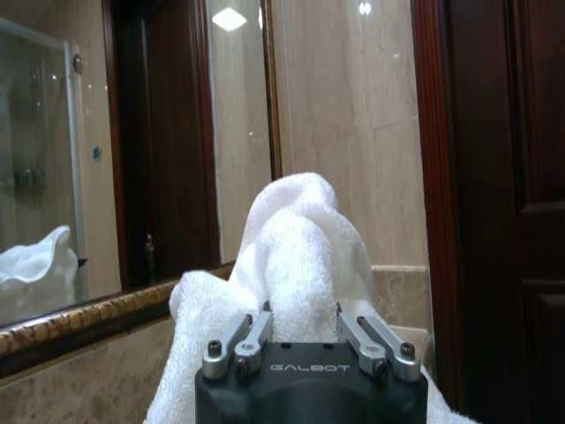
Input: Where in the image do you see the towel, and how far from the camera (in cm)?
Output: (x=300, y=256), 20.8cm
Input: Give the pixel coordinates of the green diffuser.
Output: no green diffuser in this image
